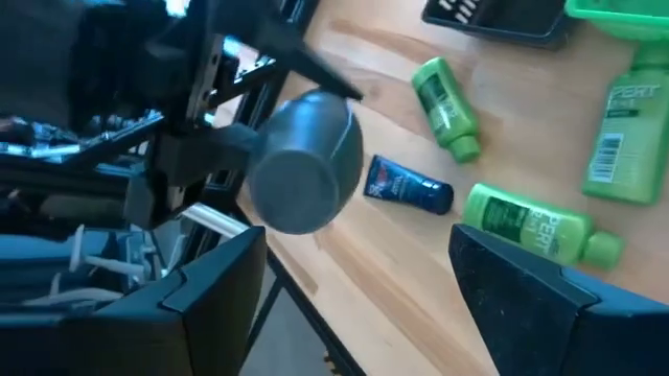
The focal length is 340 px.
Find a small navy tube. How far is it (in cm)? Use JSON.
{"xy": [407, 188], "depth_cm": 31.2}
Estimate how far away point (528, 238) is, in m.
0.232
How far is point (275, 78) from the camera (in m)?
0.515
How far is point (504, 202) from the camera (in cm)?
24.7
